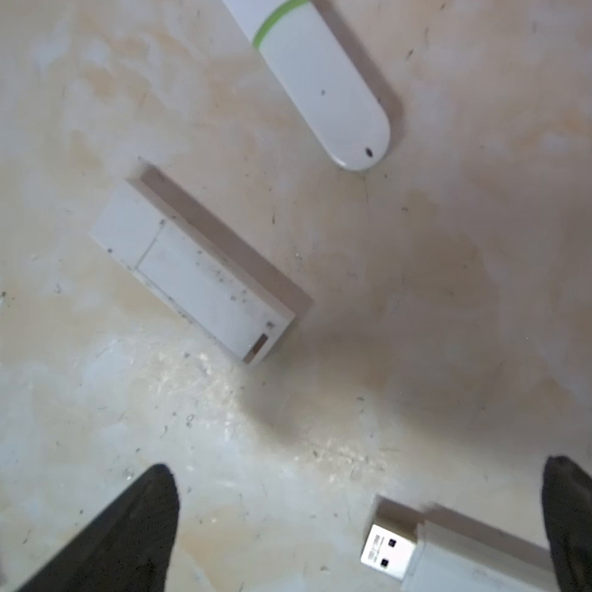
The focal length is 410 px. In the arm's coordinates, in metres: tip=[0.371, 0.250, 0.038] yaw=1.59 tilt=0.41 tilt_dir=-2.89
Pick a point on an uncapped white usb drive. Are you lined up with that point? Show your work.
Uncapped white usb drive: pixel (471, 576)
Going straight down, the gripper lands at: (366, 438)
Offset right in the image ≈ 0.028 m
Offset up in the image ≈ -0.032 m
Image right, in the arm's axes = (cos(yaw), sin(yaw)) = (cos(1.59), sin(1.59)) = (-0.019, 1.000)
Image up, in the arm's axes = (-sin(yaw), cos(yaw)) = (-1.000, -0.019)
Move = offset right * image right + offset up * image up = 0.028 * (-0.019, 1.000) + (-0.032) * (-1.000, -0.019) = (0.031, 0.029) m
Target = tip + move = (0.371, 0.250) + (0.031, 0.029) = (0.402, 0.279) m
Distance to move = sqrt(0.031^2 + 0.029^2) = 0.042 m
Lined up (within 0.02 m)? 0.042 >= 0.02, so no
